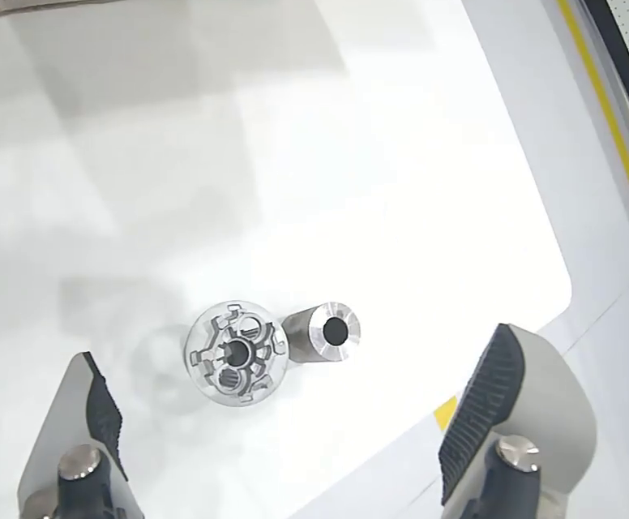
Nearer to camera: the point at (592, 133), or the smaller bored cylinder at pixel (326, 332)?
the smaller bored cylinder at pixel (326, 332)

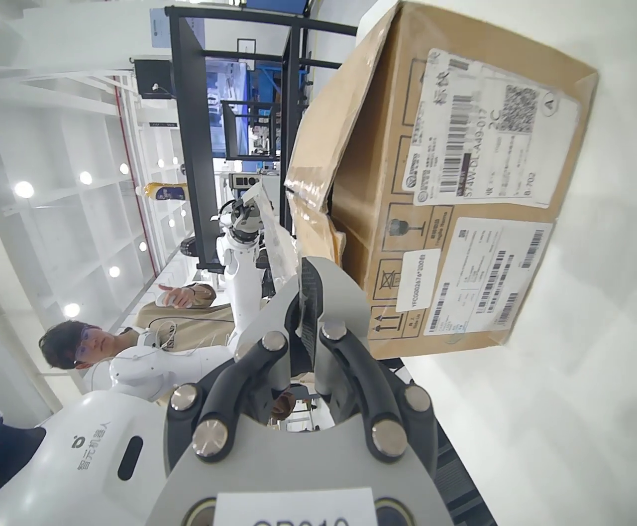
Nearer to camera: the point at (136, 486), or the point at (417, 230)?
the point at (417, 230)

